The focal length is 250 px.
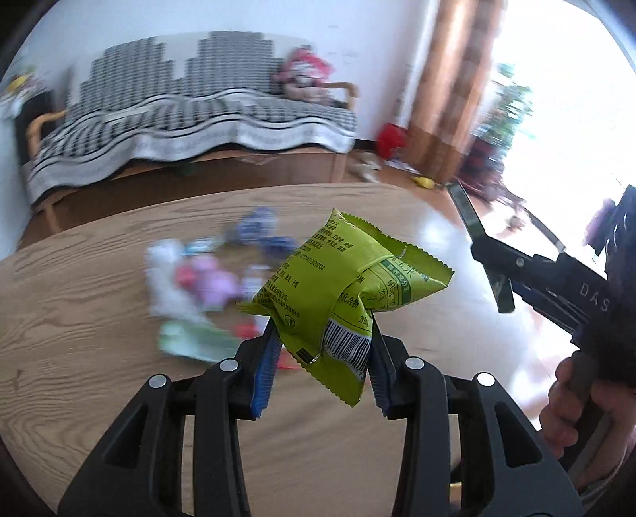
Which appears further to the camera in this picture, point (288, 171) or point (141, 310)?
point (288, 171)

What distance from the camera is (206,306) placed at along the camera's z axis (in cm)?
22.9

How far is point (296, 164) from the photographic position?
1655 mm

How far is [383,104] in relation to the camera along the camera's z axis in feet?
6.35

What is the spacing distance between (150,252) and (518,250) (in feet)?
1.10

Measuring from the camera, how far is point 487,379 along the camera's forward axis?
59 mm

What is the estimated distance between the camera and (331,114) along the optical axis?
3.447 ft

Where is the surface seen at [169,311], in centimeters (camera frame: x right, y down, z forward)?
(-14.6, 5.2, 20.3)

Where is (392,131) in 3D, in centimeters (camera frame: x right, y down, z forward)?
(70.0, -121.4, 206.3)

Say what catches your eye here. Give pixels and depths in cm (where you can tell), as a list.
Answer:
- green packet (341,286): 8.9 cm
- counter (80,338)

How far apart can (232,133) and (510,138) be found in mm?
2611

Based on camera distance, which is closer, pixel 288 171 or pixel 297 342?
pixel 297 342

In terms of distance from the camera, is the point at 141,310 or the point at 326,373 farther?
the point at 141,310

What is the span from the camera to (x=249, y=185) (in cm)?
131.9

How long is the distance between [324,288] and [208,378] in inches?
2.07

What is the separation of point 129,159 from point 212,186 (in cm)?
58.4

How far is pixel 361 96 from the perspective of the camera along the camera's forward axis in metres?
1.79

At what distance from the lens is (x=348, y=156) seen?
77.41 inches
